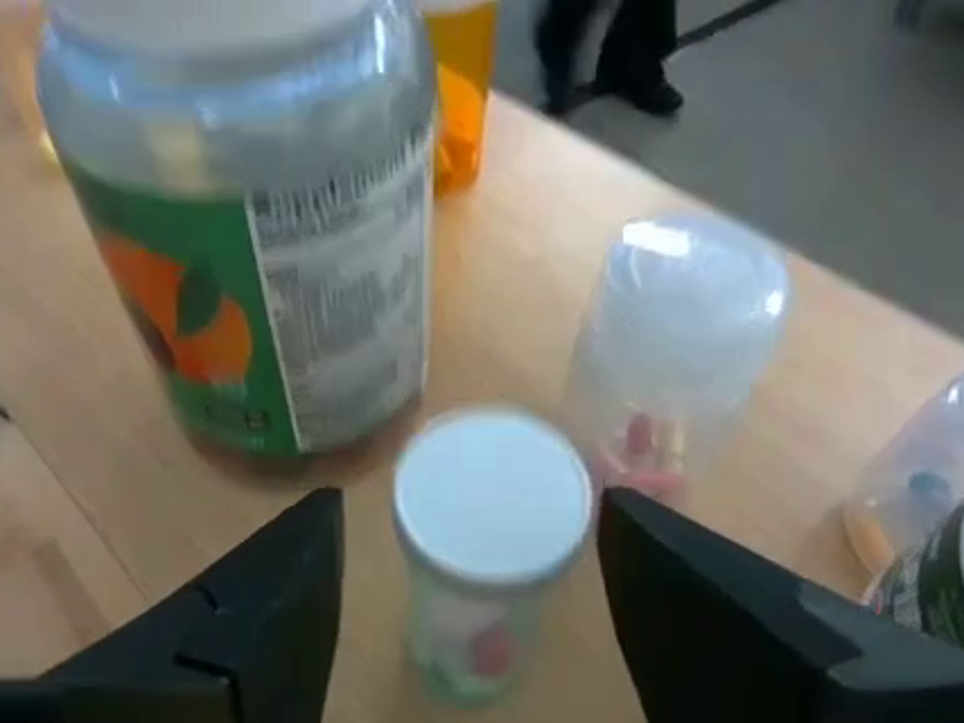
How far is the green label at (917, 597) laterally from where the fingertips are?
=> Probably 5.7 cm right.
